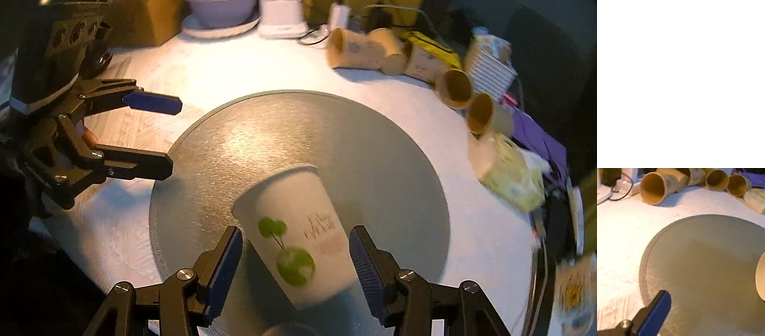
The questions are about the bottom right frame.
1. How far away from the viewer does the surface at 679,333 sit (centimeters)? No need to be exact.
15 cm
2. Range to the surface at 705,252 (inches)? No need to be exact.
9 in
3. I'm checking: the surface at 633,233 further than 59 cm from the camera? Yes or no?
no
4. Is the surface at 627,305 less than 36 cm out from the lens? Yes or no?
yes
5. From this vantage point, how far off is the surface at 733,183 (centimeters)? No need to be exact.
44 cm
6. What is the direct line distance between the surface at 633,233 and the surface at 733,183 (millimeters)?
357 mm
